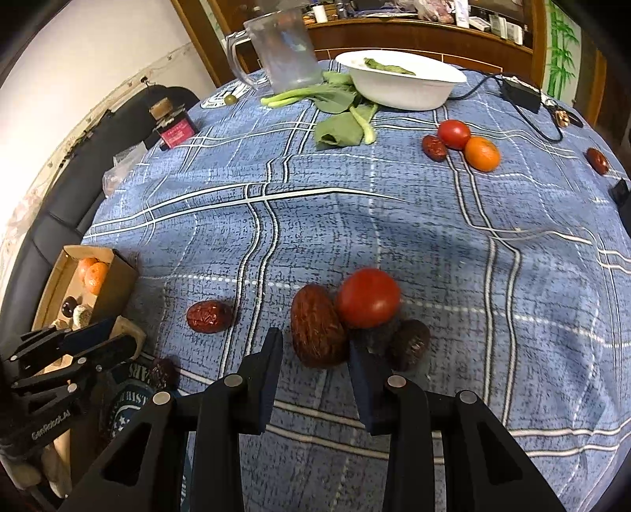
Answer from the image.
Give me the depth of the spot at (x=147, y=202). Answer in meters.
0.213 meters.
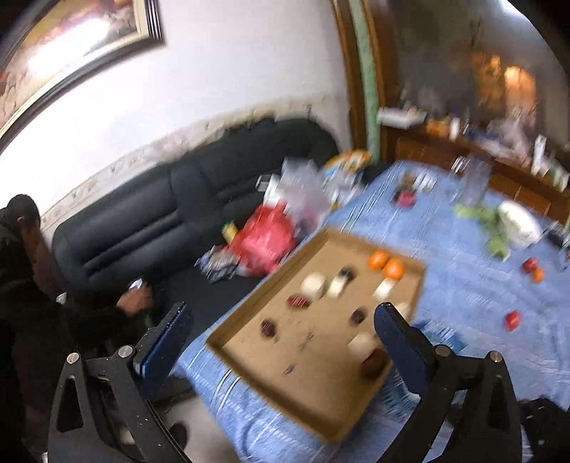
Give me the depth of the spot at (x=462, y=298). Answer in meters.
0.269 meters.
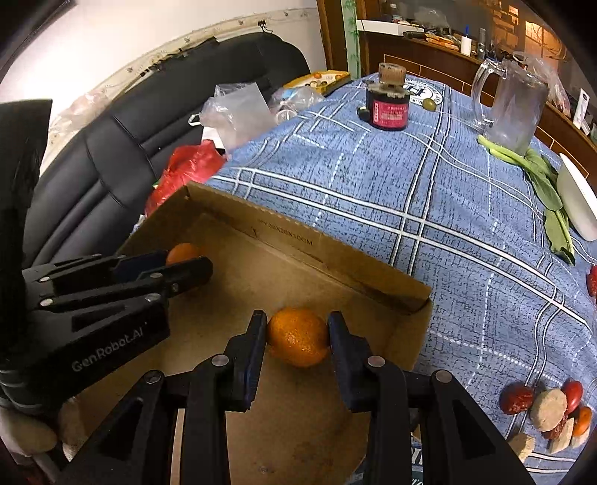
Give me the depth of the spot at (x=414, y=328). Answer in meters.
0.113 meters.
